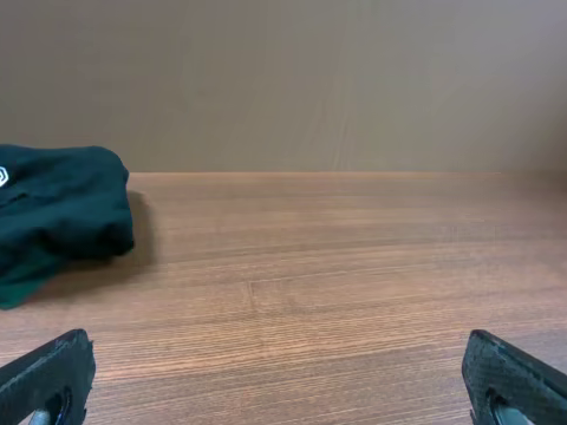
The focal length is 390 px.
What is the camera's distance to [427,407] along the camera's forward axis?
0.280 m

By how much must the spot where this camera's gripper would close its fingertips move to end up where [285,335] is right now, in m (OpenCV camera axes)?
(0.003, 0.072, 0.233)

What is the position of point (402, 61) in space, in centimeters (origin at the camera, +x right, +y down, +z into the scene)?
(18.4, -23.4, 59.4)

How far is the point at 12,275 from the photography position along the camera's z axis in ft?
1.079

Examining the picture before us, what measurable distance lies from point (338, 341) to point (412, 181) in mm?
408

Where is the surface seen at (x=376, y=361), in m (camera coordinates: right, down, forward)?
(0.076, 0.122, 0.313)

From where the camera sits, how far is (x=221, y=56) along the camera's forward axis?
0.535 metres

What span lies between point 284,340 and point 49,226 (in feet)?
0.736

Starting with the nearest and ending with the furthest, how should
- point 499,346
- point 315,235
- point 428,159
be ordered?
point 499,346
point 315,235
point 428,159

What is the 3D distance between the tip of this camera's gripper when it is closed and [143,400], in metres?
0.217

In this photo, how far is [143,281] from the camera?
1.221ft

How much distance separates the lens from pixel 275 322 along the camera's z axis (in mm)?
341

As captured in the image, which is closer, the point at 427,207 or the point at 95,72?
the point at 95,72

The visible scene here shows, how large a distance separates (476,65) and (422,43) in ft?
0.364

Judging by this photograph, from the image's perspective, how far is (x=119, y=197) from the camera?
1.277ft

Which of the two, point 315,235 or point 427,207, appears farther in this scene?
point 427,207

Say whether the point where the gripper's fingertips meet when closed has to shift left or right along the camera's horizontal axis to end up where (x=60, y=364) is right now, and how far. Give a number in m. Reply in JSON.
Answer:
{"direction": "left", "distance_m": 0.046}

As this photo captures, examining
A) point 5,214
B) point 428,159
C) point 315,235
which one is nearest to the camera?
point 5,214

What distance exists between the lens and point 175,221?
1.558ft

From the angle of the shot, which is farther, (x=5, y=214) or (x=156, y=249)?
(x=156, y=249)

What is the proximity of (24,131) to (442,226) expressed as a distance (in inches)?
23.50

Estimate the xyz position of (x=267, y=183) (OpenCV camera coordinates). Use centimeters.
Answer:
(-2.5, -4.5, 59.9)

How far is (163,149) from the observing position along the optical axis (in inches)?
23.03

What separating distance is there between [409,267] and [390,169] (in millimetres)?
298

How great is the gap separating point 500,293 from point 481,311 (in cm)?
4.6

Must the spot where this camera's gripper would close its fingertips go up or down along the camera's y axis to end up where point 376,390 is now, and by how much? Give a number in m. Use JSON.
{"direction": "down", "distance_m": 0.101}

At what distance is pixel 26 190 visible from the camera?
0.390m
